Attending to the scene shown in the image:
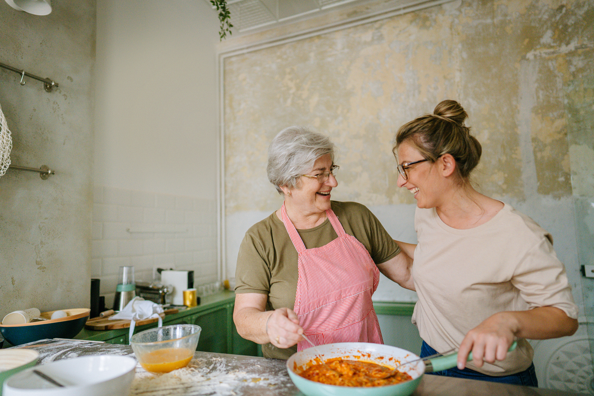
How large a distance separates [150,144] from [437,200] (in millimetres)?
2545

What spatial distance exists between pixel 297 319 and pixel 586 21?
10.8ft

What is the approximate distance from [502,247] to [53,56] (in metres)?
2.56

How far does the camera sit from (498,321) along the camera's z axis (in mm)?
1035

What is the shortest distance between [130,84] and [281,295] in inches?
92.4

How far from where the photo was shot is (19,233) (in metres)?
1.93

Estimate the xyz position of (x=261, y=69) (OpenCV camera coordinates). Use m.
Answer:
(-0.40, -1.43, 4.01)

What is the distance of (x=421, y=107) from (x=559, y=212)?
1.39m

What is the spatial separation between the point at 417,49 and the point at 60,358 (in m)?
3.43

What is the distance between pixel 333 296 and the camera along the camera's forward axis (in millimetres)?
1603

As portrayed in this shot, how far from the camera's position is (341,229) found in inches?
70.9

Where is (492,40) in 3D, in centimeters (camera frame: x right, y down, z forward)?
(167, -135, 309)

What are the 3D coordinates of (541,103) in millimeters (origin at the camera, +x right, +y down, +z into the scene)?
(1960, -761, 2893)

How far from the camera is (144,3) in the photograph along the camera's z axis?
126 inches

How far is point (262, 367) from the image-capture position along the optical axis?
120cm

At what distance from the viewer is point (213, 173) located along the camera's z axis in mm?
4027

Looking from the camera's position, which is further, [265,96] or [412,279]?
[265,96]

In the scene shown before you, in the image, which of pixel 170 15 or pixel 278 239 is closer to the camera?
pixel 278 239

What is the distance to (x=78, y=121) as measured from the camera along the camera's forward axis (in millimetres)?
2271

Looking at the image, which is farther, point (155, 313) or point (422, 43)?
point (422, 43)

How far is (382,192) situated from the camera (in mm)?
3365

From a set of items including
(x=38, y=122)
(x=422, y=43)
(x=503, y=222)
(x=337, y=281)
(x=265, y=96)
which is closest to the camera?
(x=503, y=222)

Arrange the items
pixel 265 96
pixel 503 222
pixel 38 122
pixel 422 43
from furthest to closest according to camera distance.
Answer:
1. pixel 265 96
2. pixel 422 43
3. pixel 38 122
4. pixel 503 222
